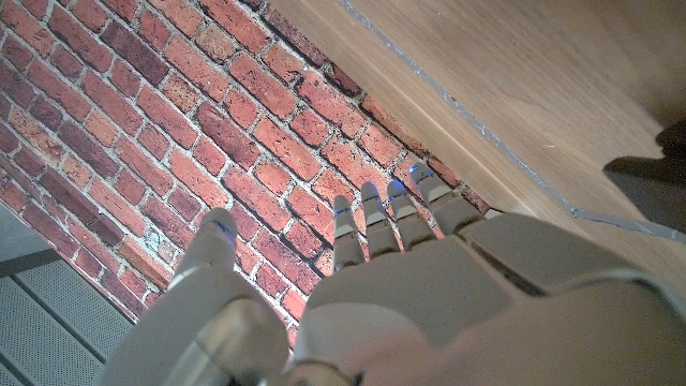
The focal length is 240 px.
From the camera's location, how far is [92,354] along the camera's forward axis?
107.7 centimetres

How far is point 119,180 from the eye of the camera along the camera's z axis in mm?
624

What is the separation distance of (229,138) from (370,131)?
0.331 m

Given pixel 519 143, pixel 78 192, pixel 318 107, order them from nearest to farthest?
pixel 519 143
pixel 318 107
pixel 78 192

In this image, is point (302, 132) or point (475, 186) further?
point (302, 132)

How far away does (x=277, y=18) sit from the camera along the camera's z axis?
0.539 metres

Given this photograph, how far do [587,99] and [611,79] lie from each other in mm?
21

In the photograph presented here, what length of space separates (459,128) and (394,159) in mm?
209

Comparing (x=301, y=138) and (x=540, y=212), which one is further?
(x=301, y=138)

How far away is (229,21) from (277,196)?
1.260ft

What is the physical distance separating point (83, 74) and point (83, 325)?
1.134 m

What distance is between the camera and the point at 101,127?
0.613 metres

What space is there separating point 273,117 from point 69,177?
59.5 centimetres

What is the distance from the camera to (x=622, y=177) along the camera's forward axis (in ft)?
0.372

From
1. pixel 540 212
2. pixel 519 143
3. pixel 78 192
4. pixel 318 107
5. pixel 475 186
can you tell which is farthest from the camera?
pixel 78 192

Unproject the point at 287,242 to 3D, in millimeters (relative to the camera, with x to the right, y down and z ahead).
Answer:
(-120, 98, 574)

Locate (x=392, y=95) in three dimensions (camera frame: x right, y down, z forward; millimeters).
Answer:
(95, -163, 412)

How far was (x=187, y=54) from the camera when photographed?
0.566m

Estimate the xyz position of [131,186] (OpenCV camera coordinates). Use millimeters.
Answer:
(-537, -30, 621)

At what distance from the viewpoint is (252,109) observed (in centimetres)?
55.5

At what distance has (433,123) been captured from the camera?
0.373 m

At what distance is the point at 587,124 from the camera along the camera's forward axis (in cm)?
15.9

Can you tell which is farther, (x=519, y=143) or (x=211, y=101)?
(x=211, y=101)
